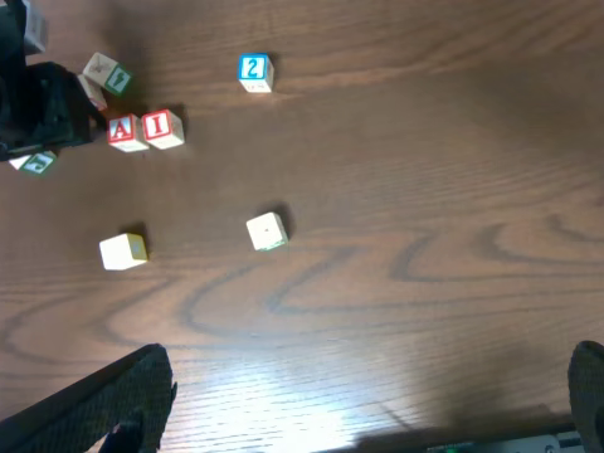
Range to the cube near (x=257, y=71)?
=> 17.3 in
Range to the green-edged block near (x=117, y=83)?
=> 18.3 in
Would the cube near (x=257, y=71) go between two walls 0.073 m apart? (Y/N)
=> Y
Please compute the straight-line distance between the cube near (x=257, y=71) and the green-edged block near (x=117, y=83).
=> 6.7 in
